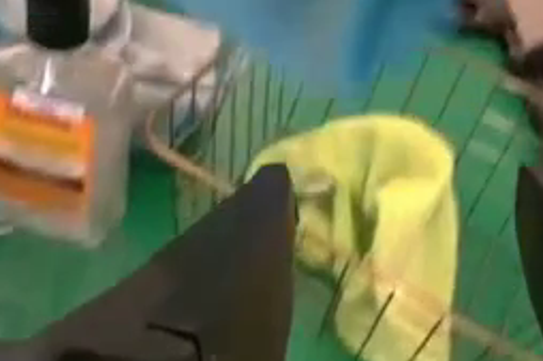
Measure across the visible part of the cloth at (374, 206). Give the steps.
Actual size ≈ 17.4 cm
Opposite edges: (329, 123), (450, 345)
Apparent size = sqrt((450 - 329)^2 + (345 - 123)^2) = 253 px
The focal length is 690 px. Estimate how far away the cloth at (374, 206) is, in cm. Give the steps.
Distance = focal length * actual size / apparent size = 690 * 17.4 / 253 = 47.5 cm
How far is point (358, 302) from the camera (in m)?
0.457
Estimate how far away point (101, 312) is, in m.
0.062
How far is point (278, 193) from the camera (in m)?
0.092
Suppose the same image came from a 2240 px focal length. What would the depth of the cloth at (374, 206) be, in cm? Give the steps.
Distance = focal length * actual size / apparent size = 2240 * 17.4 / 253 = 154.1 cm
